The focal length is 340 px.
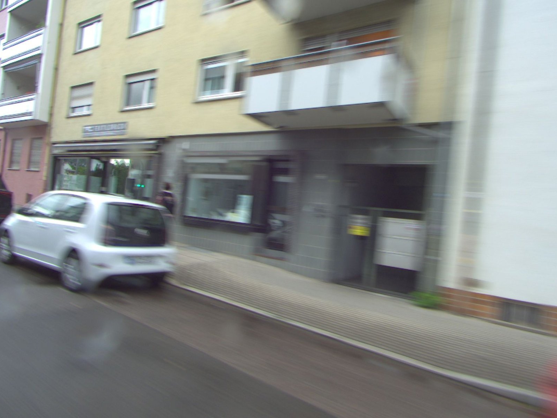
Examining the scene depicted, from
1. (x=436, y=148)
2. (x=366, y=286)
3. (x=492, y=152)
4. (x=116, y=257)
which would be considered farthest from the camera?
(x=366, y=286)

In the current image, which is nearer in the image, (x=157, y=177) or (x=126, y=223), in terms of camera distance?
(x=126, y=223)

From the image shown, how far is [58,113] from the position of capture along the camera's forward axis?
1603 centimetres

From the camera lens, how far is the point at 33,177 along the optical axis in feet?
56.3

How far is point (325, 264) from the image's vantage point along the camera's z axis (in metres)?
7.99

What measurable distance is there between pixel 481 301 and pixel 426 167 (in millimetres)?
2728

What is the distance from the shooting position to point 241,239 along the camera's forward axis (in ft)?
31.3

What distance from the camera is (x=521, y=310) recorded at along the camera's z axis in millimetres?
5832

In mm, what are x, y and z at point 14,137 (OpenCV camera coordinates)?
(-13516, -3534, 18645)

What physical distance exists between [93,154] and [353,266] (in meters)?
10.7

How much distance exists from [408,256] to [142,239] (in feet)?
17.2

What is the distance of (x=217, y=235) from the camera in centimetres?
1005

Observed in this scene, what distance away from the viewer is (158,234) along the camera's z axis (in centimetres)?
595

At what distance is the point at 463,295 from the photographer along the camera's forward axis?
20.0 feet

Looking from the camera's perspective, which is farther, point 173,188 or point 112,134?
point 112,134

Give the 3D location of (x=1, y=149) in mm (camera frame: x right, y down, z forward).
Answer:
(-14840, -3070, 19567)

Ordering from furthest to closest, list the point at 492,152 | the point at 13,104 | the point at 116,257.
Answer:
the point at 13,104 > the point at 492,152 > the point at 116,257

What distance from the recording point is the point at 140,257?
18.4 feet

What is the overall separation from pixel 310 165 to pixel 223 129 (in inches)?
123

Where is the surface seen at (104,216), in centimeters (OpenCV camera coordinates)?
(-263, 11, 540)

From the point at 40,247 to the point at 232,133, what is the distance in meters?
5.51

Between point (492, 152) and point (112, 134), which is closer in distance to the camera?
point (492, 152)

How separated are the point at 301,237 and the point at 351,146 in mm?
2432
